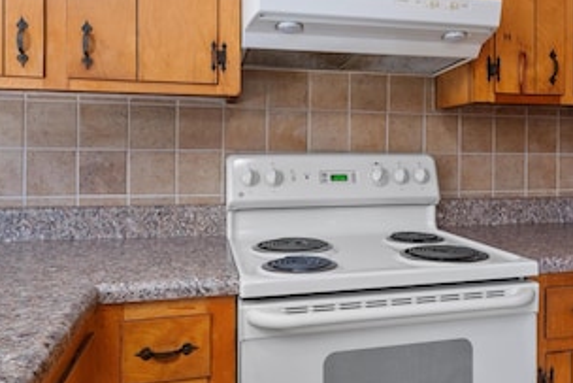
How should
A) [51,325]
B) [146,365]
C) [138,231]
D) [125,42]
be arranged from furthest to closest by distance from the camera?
1. [138,231]
2. [125,42]
3. [146,365]
4. [51,325]

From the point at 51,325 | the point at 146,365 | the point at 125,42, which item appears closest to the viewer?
the point at 51,325

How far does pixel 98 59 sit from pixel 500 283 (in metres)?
1.27

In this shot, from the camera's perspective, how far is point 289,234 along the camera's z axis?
1.80 meters

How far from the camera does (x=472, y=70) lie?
1.75 m

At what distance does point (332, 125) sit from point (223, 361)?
0.97 meters

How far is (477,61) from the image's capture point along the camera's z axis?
1732 millimetres

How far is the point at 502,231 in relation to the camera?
1957mm

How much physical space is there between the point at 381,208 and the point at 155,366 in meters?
0.92

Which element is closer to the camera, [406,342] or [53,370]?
[53,370]

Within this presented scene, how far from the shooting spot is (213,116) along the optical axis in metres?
1.88

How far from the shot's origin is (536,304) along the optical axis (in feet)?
4.57

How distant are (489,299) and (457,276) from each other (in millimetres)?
103

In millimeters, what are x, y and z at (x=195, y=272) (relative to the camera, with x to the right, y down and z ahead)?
(-218, 196, 1348)

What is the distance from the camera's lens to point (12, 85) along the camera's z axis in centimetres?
150

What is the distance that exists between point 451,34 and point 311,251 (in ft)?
2.59

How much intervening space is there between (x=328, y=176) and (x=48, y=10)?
0.97m

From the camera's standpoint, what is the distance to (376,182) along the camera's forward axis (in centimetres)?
183

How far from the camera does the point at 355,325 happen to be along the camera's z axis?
130 cm

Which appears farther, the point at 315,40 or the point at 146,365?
the point at 315,40

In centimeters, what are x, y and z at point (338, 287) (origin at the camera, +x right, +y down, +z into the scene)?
(13, 23, 128)

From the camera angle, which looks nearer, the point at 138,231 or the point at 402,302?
the point at 402,302

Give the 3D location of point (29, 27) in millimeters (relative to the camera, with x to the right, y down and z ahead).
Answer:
(-697, -455, 1492)
